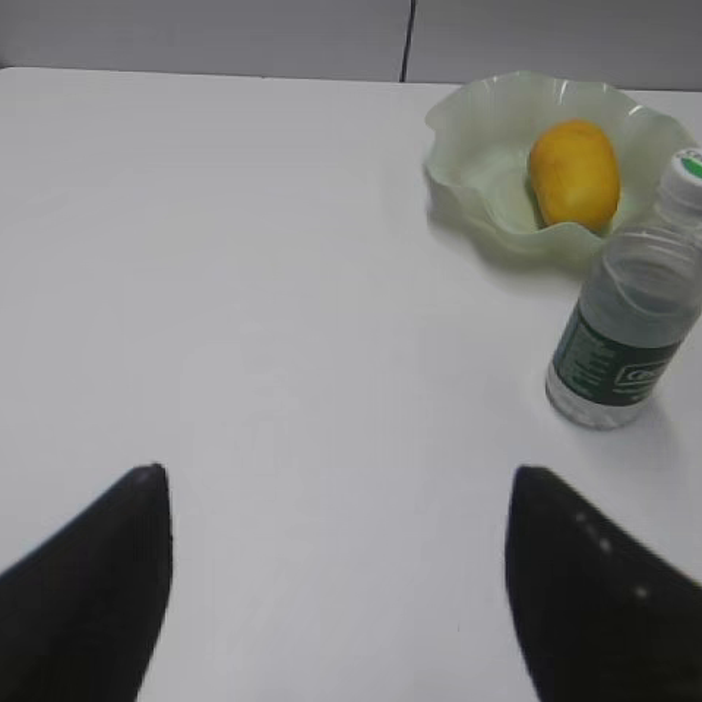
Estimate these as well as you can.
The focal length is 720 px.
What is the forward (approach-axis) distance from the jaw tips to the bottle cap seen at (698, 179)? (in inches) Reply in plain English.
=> Measured along the approach axis, the fingertips are short of the bottle cap seen at (698, 179) by 8.7 in.
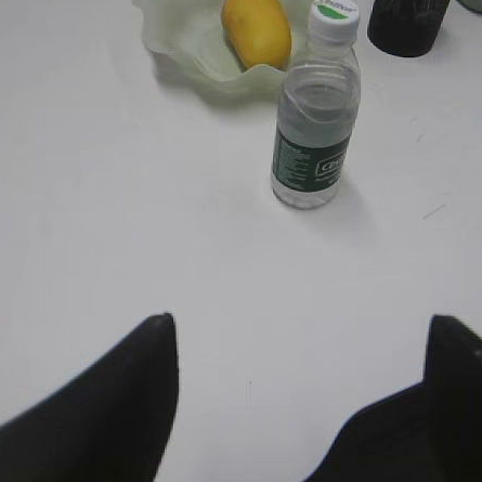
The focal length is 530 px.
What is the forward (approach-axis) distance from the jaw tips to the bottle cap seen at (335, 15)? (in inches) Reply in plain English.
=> Measured along the approach axis, the fingertips are short of the bottle cap seen at (335, 15) by 9.5 in.
